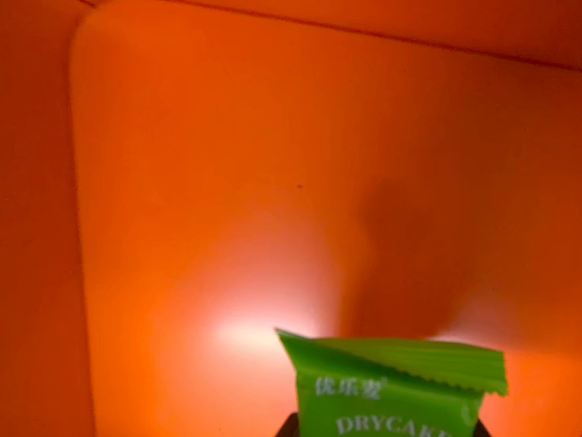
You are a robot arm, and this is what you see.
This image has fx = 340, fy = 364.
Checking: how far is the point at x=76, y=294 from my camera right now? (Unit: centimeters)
That's 13.1 centimeters.
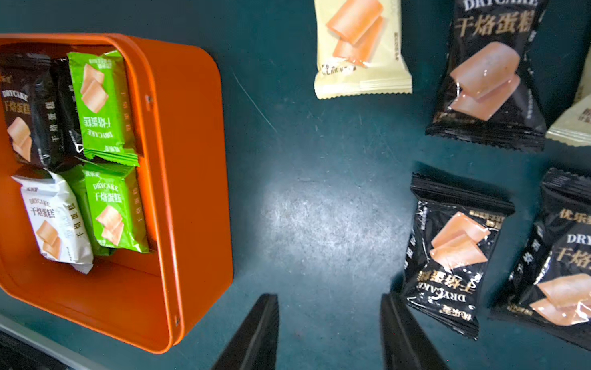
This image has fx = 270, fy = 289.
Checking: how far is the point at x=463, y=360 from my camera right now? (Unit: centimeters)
That's 18.1 centimeters.
